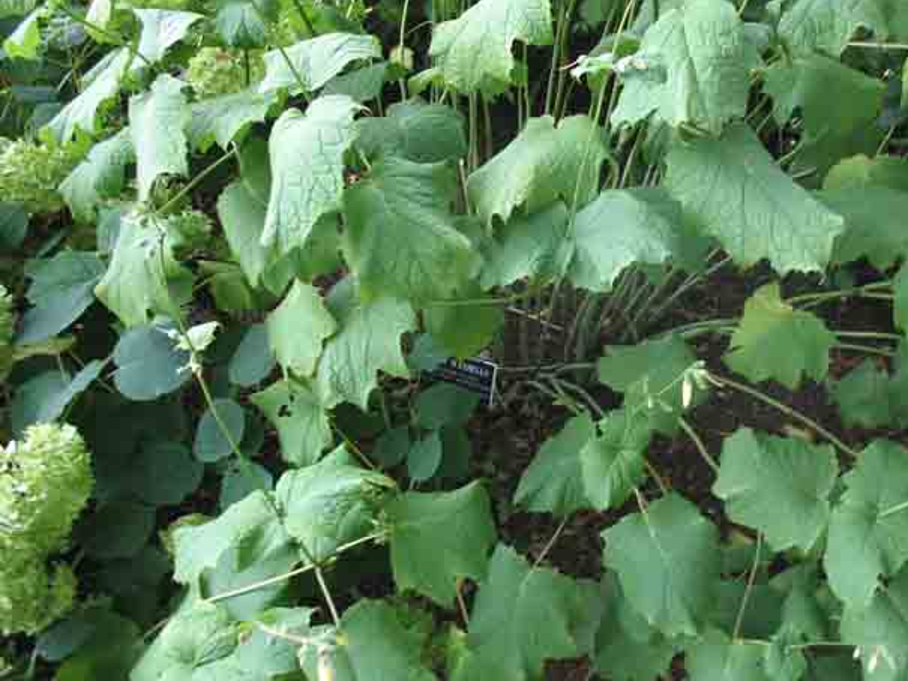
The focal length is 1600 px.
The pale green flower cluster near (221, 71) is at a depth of 6 feet.
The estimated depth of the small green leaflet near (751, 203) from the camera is 5 feet.
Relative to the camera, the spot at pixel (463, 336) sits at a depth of 5 feet.
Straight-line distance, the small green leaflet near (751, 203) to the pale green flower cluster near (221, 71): 2 feet.
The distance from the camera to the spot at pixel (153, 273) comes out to 5 feet.
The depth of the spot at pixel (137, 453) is 6 feet.
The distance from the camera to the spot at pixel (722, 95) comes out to 5 feet.
